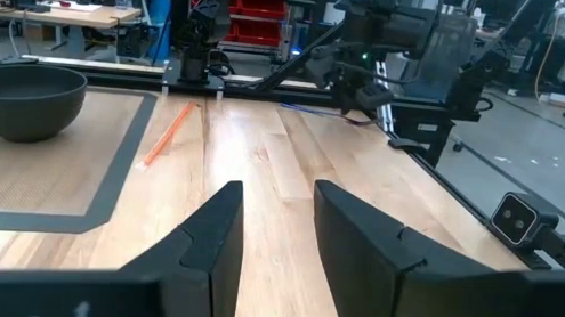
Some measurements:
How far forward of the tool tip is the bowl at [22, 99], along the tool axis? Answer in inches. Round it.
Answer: 12 inches
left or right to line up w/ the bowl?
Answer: left
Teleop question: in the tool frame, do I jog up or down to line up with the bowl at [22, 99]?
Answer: down
